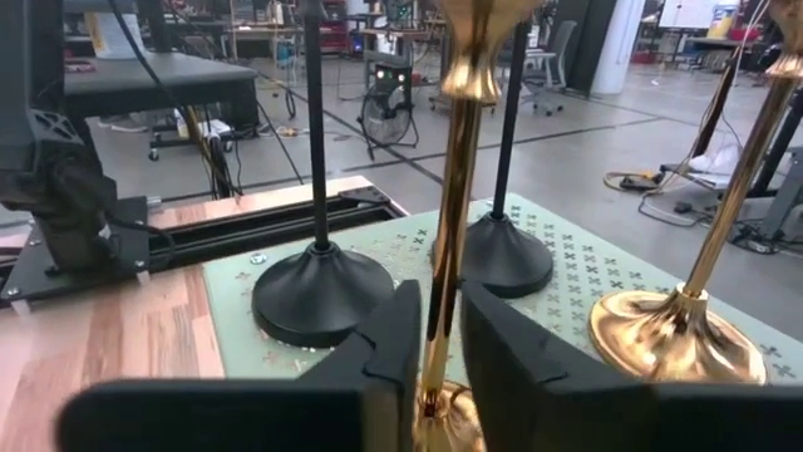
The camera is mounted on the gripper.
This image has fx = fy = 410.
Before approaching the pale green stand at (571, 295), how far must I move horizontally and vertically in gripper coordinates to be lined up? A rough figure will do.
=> right: 0.07 meters; down: 0.05 meters
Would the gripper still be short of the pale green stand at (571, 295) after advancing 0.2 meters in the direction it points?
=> no
